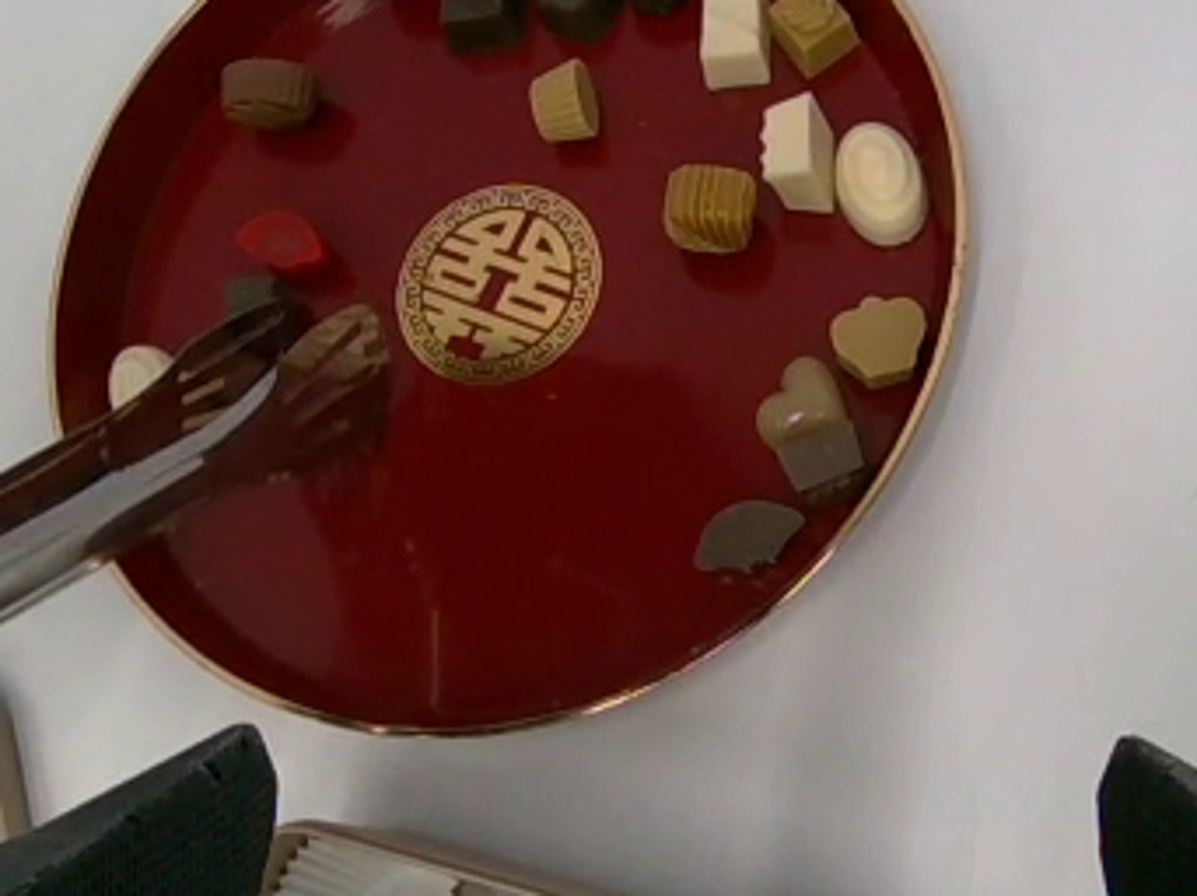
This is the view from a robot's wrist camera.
[request] How wide is the gold-patterned disc at [498, 281], for grasping purposes, in m?
[reply] My estimate is 0.069 m.
[request] Roughly how far is the red round plate at [526, 586] from the gold-patterned disc at [498, 281] in the actual scene, in m?
[reply] ~0.104 m
[request] distance from camera to the red round plate at [526, 586], in m?
[reply] Depth: 0.419 m.
[request] What distance separates the gold-patterned disc at [498, 281] from the camera, in m?
[reply] That's 0.447 m.
